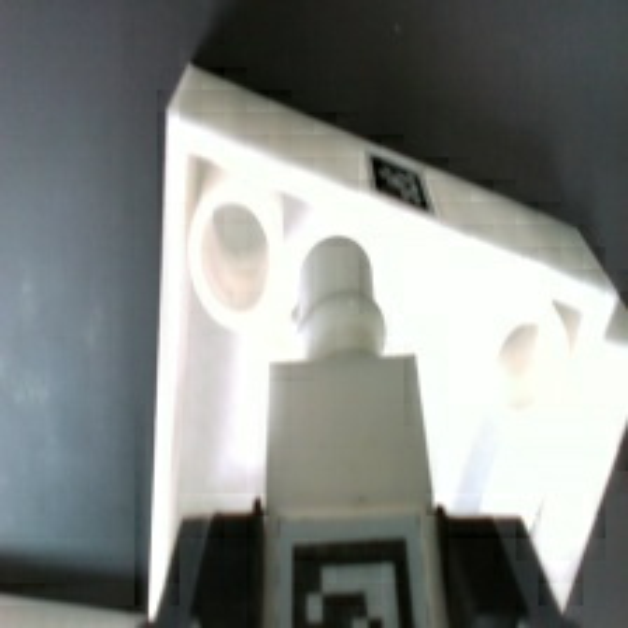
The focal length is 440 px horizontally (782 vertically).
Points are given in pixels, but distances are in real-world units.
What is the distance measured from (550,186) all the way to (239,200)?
127 mm

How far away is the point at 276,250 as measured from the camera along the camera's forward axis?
162 mm

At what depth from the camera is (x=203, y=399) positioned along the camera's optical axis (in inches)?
8.32

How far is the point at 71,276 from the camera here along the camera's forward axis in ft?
0.641

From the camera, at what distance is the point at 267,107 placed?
0.169m

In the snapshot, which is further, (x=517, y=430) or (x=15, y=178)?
(x=517, y=430)

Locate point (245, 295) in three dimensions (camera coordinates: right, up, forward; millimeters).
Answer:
(-28, 3, 169)

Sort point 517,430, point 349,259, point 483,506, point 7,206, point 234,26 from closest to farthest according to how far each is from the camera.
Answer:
point 349,259 < point 234,26 < point 7,206 < point 517,430 < point 483,506

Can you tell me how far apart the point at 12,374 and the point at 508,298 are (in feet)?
0.746

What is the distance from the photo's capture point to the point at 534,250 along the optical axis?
0.164 meters

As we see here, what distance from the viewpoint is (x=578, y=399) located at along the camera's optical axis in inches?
7.10

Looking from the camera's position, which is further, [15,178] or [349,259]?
[15,178]

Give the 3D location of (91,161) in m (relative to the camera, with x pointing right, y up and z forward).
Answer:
(-0.092, 0.034, 0.180)

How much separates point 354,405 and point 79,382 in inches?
7.05

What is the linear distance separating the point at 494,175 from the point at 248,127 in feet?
0.331

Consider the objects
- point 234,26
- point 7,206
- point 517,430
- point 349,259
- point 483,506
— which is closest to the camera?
point 349,259

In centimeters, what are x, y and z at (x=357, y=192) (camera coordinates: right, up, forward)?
(1.3, 2.2, 15.1)

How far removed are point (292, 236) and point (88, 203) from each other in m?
0.085

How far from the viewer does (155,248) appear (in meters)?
0.192

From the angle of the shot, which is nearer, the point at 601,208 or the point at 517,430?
the point at 601,208

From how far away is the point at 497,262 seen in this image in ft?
0.523

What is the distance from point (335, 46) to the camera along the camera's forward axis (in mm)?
167
